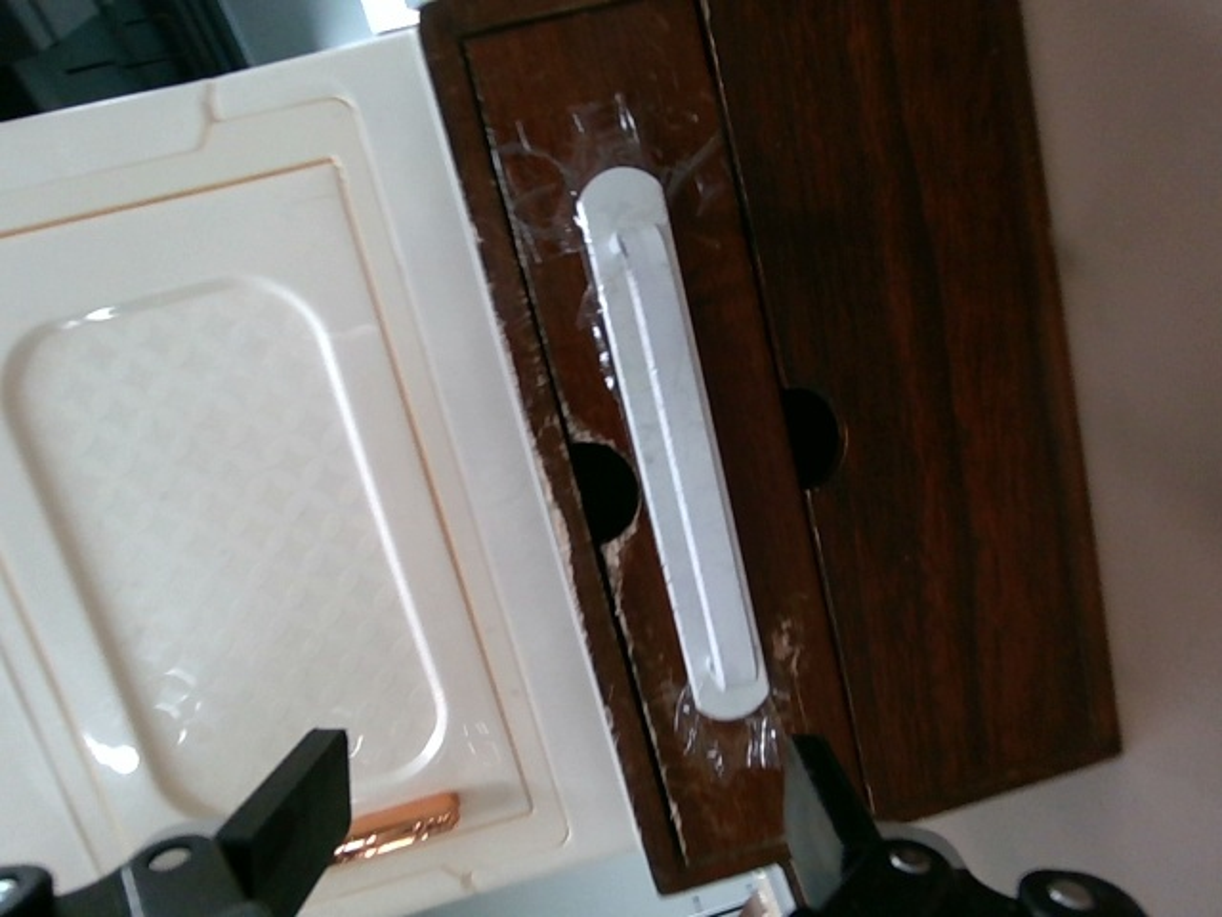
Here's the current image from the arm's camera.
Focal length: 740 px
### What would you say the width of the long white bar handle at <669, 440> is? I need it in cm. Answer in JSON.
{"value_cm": 2.8}

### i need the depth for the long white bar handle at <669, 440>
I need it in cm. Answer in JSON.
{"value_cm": 25.2}

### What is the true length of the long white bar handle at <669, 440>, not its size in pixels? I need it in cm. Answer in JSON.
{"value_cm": 21.3}

